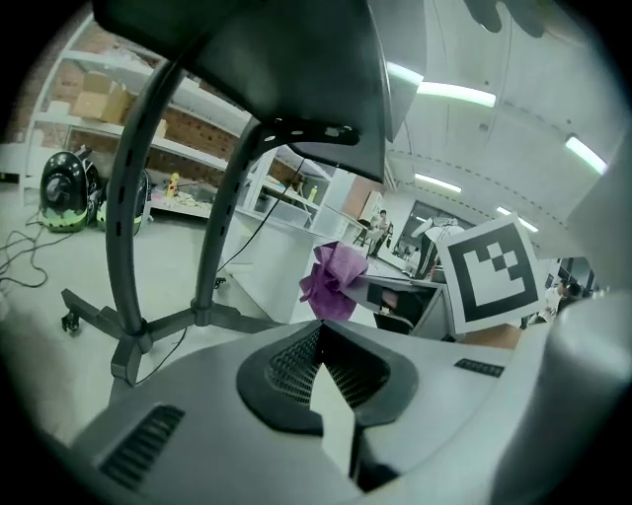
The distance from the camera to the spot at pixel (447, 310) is 7.6 centimetres.
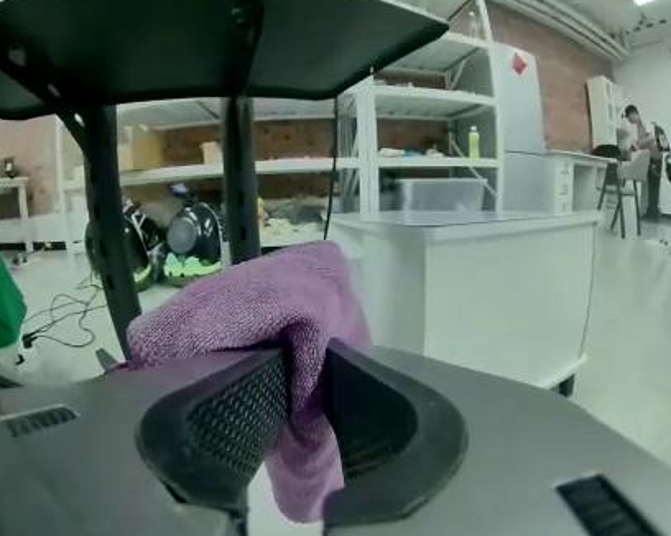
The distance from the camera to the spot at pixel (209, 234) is 106.5 centimetres.
